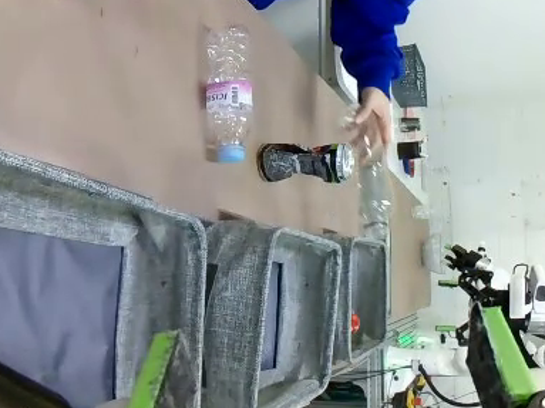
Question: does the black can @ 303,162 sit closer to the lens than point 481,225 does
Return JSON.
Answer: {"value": true}

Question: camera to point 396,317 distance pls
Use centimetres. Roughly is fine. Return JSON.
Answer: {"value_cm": 206}

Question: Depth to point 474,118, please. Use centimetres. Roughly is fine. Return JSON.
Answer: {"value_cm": 340}

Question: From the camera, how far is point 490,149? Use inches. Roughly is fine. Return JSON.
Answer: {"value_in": 132}

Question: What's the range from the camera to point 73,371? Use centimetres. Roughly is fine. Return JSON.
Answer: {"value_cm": 40}

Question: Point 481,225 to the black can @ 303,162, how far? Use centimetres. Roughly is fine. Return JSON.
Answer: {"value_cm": 297}

